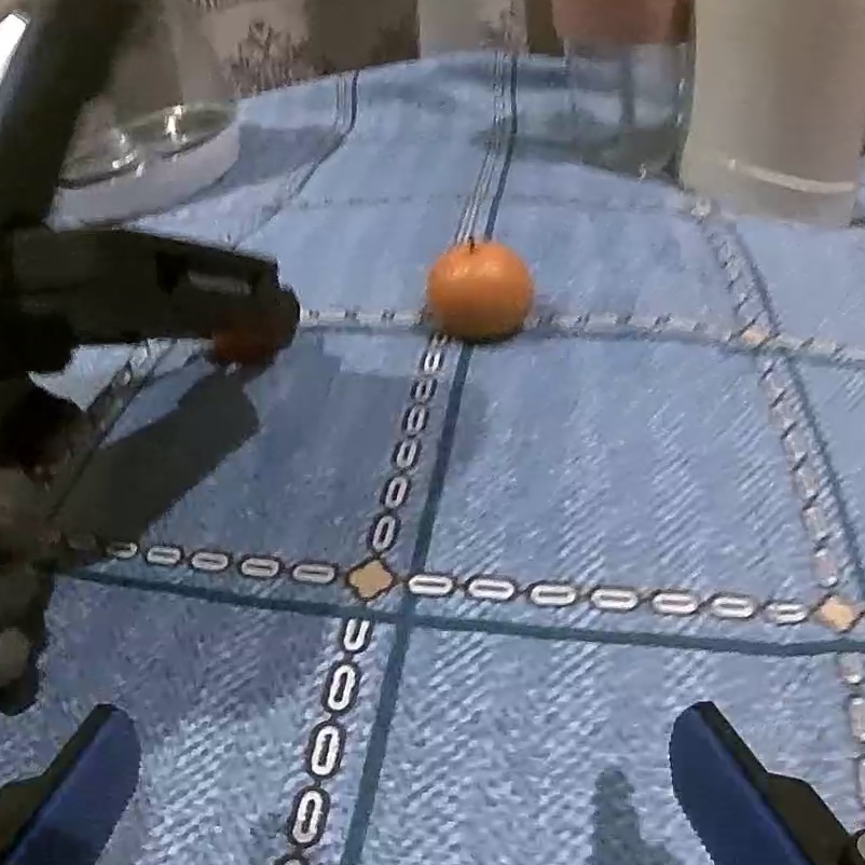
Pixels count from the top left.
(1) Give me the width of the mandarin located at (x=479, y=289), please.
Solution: ~4.0 centimeters.
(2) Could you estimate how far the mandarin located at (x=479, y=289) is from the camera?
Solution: ~22.9 centimeters.
